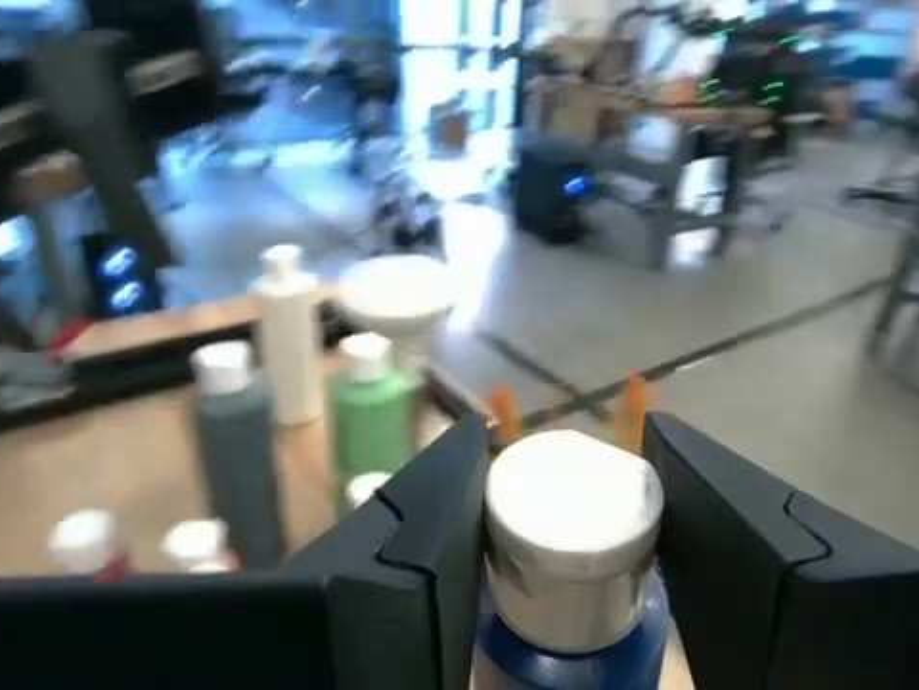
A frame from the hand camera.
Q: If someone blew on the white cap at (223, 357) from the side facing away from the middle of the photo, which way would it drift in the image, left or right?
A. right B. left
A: A
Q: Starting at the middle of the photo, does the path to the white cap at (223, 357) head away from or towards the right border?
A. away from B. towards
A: A
